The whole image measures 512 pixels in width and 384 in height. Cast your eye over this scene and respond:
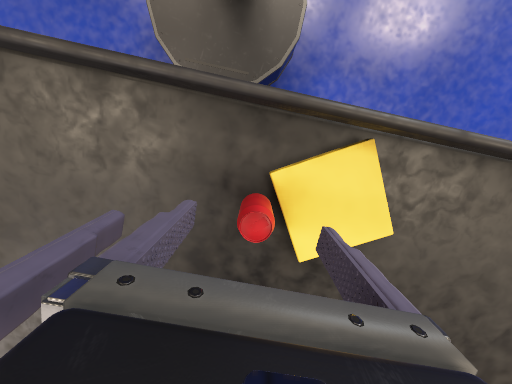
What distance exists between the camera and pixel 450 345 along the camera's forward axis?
2.47 inches

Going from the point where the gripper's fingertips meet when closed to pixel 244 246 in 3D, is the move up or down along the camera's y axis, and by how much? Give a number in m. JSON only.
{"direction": "down", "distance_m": 0.076}

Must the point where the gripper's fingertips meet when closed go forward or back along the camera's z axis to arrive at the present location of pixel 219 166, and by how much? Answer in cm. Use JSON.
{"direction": "forward", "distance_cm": 18.7}

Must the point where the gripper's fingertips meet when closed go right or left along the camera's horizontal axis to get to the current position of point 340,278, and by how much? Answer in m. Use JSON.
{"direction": "right", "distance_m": 0.054}

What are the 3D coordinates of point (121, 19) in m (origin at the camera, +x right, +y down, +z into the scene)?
(-0.640, -0.820, 0.988)

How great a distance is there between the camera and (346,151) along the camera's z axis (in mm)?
342

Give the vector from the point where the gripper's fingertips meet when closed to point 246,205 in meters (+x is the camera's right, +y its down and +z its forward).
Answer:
(-0.016, -0.010, 0.127)

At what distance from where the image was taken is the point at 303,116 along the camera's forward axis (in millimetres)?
351

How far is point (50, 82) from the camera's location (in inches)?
13.33

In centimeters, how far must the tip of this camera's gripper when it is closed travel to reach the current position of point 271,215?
11.7

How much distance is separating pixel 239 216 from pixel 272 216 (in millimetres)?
48

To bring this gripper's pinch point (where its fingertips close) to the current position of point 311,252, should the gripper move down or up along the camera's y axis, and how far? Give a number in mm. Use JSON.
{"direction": "down", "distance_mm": 82}

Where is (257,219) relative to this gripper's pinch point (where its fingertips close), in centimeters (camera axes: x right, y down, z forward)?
(0.0, 0.8, 10.7)

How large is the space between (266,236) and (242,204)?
0.07 meters

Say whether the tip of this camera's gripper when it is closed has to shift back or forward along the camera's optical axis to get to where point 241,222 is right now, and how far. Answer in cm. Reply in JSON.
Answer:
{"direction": "forward", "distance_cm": 10.9}

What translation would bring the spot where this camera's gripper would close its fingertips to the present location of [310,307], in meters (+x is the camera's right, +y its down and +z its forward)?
(0.016, 0.007, -0.117)

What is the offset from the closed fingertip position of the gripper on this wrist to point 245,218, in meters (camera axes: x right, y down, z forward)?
(-0.016, 0.007, 0.107)

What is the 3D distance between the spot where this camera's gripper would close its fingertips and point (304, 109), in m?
0.20

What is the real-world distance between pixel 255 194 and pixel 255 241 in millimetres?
92

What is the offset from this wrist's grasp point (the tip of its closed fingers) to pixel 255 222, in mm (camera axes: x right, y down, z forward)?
(-2, 12, 107)
